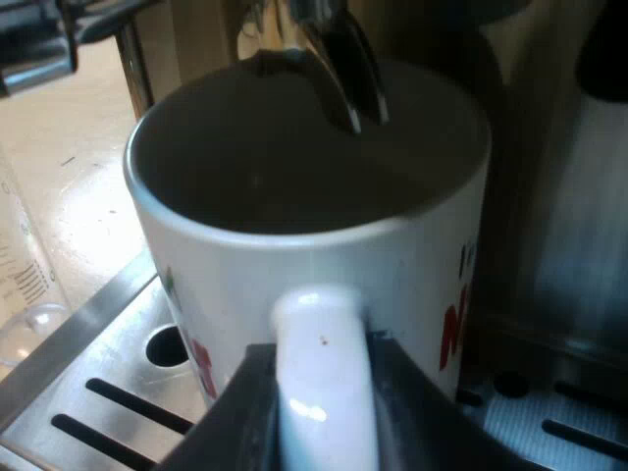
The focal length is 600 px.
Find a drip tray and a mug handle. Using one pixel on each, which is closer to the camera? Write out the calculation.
Drip tray: at (114, 411), depth ≈ 19.5 cm
Mug handle: at (328, 429), depth ≈ 8.9 cm
Depths: 8.9 < 19.5
Closer: mug handle
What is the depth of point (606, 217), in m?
0.165
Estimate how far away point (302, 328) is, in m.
0.105
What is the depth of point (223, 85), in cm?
15.4
